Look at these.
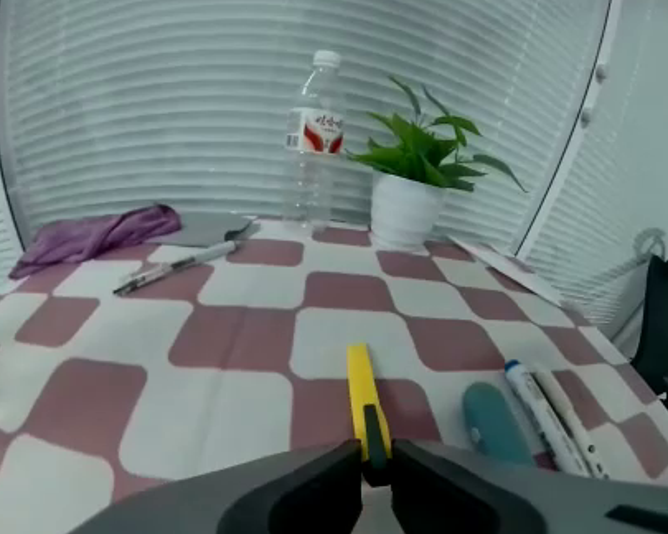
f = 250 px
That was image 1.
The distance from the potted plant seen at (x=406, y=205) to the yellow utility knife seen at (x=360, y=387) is 24.2 cm.
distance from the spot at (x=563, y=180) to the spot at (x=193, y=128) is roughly 69.1 cm
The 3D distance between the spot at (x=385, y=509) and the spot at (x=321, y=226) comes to 33.0 cm.
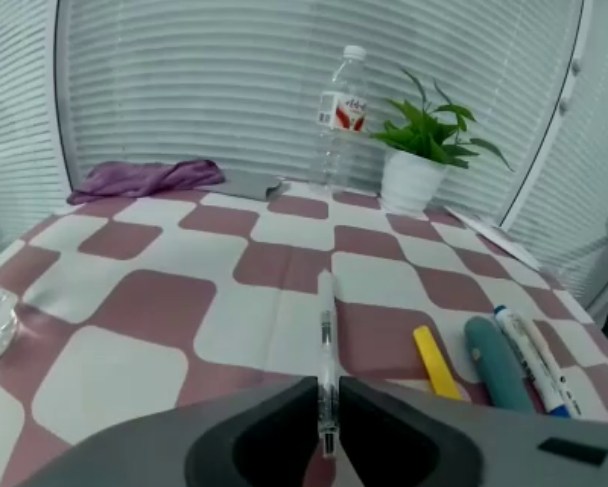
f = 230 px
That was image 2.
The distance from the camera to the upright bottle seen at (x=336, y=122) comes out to 31.1 cm.
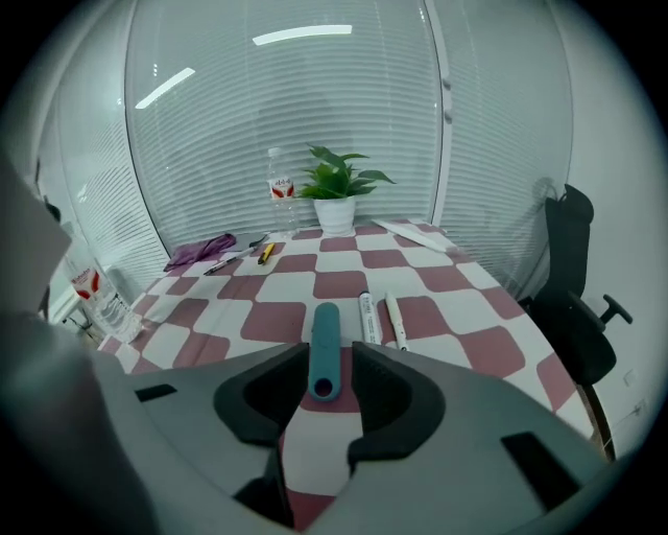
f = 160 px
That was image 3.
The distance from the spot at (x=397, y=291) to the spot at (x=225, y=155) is 58.5 cm.
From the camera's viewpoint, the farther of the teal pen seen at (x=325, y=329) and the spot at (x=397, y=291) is the spot at (x=397, y=291).
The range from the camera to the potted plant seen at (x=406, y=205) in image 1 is 30.5 cm.
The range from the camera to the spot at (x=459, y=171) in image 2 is 43.8 cm.
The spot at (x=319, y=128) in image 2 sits 33.5 cm from the camera.
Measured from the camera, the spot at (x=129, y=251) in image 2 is 19.6 cm away.
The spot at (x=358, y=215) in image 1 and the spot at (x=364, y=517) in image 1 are 42.7 cm apart.
